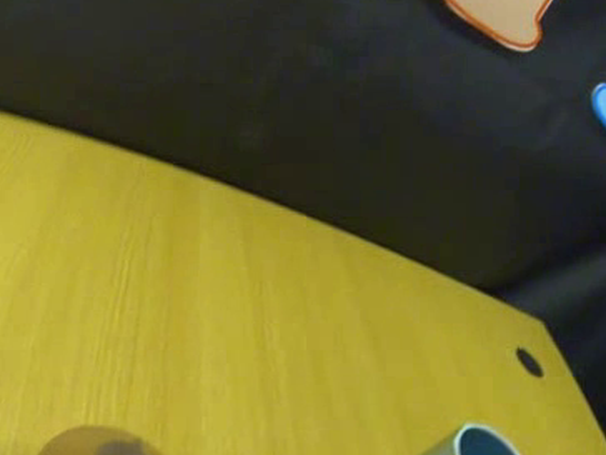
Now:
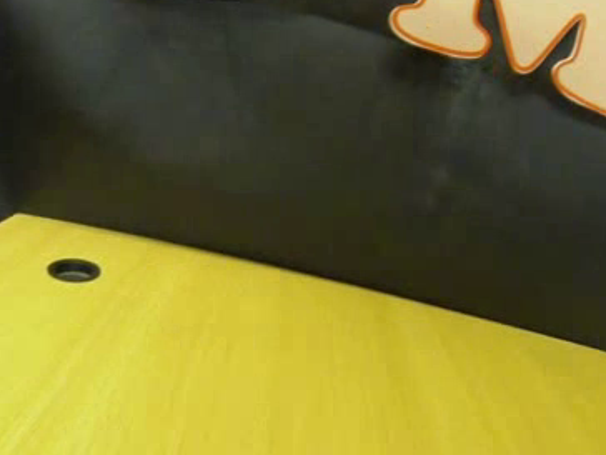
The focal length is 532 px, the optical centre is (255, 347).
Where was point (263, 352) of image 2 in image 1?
[19, 242]
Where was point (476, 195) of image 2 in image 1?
[315, 90]
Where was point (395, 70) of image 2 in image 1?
out of view
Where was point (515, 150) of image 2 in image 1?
[374, 50]
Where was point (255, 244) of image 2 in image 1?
[54, 114]
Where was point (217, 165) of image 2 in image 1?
[26, 27]
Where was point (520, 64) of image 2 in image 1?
out of view
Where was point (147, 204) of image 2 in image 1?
out of view
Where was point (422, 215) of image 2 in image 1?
[246, 102]
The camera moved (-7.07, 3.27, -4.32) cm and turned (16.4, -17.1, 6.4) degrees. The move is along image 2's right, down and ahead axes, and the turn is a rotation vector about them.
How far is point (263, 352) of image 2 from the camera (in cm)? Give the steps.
In image 1: (19, 242)
Lens distortion: too large to triangulate
Depth ≈ 45.7 cm
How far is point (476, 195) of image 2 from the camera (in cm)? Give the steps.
In image 1: (315, 90)
Lens distortion: too large to triangulate
Depth ≈ 56.4 cm
